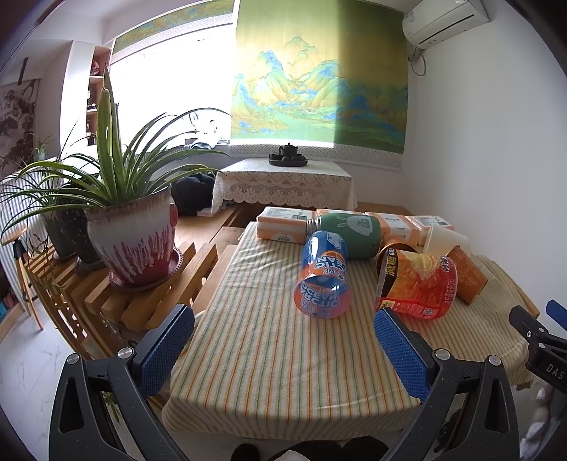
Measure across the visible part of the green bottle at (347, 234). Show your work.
True size ≈ 12.5 cm
Edge pixels: (307, 228), (381, 240)
Size in the image = √((381 − 307)² + (240 − 228)²) = 75 px
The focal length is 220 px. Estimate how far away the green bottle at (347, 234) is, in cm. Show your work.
Distance = focal length × true size ÷ size in the image = 220 × 12.5 ÷ 75 = 36.7 cm
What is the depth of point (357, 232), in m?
0.334
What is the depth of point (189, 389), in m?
0.153
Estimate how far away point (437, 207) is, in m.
1.236
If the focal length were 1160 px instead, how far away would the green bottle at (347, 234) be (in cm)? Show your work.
Distance = focal length × true size ÷ size in the image = 1160 × 12.5 ÷ 75 = 193.3 cm
